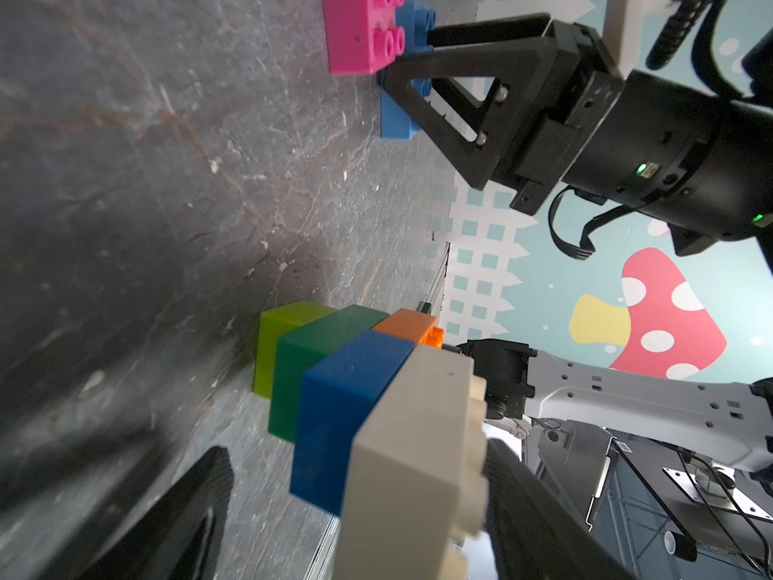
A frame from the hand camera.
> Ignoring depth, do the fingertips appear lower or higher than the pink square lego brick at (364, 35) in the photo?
lower
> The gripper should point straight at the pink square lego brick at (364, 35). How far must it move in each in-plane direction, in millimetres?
right 5 and up 111
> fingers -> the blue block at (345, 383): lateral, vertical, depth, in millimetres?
left 2, up 28 and forward 1
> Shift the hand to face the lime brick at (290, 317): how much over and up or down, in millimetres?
left 24 and up 20
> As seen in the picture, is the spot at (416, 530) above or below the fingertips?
below
